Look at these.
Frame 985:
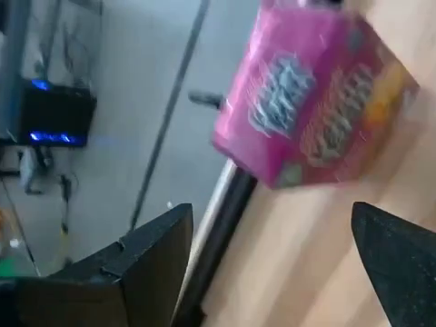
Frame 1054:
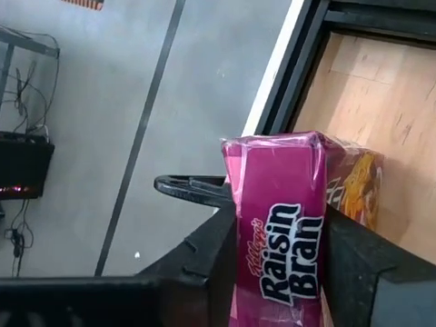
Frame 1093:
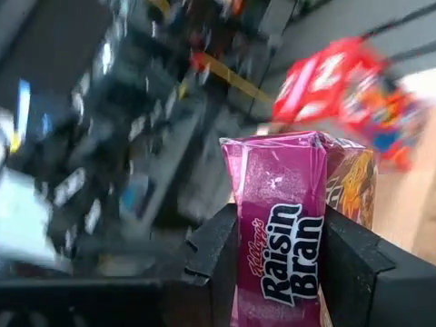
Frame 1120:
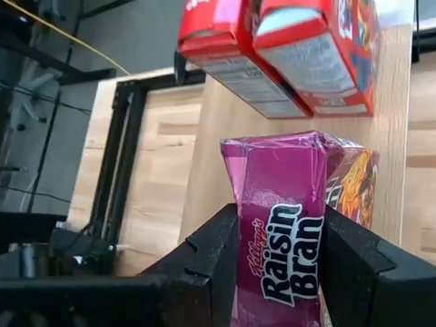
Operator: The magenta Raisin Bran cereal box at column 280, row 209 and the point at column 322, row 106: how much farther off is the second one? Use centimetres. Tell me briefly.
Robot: 12.0 centimeters farther.
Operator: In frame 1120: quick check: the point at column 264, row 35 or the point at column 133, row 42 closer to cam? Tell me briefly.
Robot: It looks like the point at column 264, row 35 is nearer.
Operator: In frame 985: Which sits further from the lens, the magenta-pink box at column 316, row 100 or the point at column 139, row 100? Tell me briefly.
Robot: Looks like the point at column 139, row 100.
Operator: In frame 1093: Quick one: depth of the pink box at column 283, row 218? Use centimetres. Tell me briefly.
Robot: The camera is 8.5 centimeters from the pink box at column 283, row 218.
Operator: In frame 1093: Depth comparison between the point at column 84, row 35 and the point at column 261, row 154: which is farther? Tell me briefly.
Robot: The point at column 84, row 35, I'd say.
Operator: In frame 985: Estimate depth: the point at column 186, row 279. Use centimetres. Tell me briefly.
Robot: Its depth is about 32.2 centimeters.
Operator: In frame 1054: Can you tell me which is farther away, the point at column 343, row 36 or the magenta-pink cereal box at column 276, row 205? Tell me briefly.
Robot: The point at column 343, row 36 is the farther one.
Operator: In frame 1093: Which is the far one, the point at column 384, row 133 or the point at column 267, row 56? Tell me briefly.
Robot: The point at column 267, row 56 sits farther back.
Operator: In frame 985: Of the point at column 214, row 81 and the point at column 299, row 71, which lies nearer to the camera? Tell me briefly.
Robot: The point at column 299, row 71 is in front.
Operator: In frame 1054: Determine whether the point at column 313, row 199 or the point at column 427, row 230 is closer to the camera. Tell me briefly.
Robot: The nearer one is the point at column 313, row 199.
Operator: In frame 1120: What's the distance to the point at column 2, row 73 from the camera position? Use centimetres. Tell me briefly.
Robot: The depth is 272.8 centimeters.
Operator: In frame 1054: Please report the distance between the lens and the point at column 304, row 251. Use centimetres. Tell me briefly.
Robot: It's 8.3 centimeters away.
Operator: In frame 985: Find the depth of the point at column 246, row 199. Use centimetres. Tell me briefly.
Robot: Roughly 28.3 centimeters.
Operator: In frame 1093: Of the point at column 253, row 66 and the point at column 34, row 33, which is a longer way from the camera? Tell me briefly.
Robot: The farther one is the point at column 253, row 66.
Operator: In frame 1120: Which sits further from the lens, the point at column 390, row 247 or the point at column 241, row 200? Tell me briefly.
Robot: It's the point at column 241, row 200.
